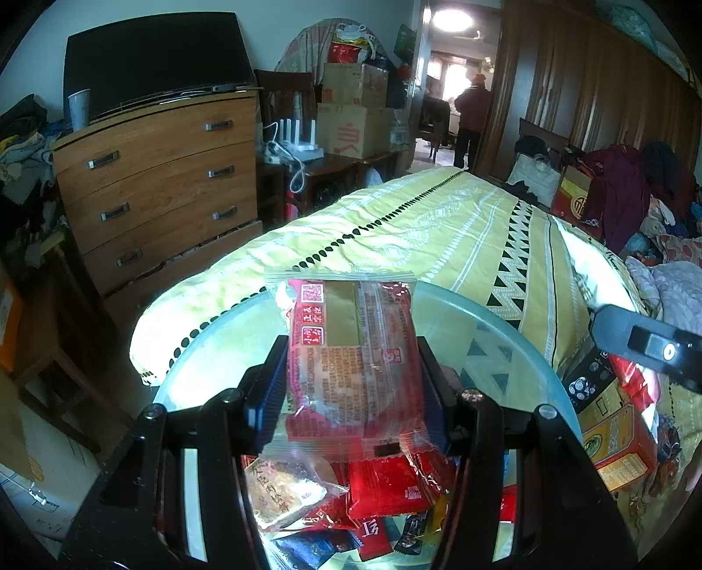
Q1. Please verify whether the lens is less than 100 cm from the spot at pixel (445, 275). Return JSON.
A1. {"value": true}

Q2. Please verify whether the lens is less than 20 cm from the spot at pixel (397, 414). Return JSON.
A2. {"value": true}

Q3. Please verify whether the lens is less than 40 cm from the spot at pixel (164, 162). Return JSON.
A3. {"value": false}

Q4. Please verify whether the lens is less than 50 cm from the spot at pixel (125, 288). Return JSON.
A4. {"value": false}

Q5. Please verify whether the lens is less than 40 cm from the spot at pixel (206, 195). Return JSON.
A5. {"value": false}

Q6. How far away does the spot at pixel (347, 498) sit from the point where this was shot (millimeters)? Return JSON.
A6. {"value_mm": 147}

